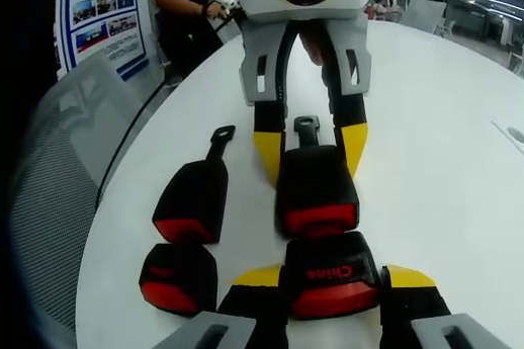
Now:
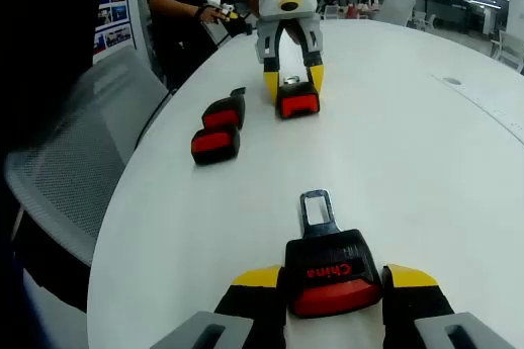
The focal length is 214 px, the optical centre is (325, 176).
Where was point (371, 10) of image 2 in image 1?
[390, 12]
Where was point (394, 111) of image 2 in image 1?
[460, 206]
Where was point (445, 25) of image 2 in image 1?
[463, 32]
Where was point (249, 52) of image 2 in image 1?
hidden
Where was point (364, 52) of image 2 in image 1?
[399, 69]
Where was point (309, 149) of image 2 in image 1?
hidden
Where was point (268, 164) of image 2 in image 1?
hidden
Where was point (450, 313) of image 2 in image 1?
on the gripper
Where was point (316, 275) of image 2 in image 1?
on the gripper
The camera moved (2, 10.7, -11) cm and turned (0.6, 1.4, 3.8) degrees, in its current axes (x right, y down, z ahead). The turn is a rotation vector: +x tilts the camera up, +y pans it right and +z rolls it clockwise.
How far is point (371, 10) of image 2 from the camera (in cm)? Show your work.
Match in image 1: (390, 12)
Lens distortion: too large to triangulate
Estimated depth ≈ 327.7 cm
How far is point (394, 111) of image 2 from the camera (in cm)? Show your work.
Match in image 1: (460, 206)
Lens distortion: too large to triangulate
Estimated depth ≈ 26.8 cm
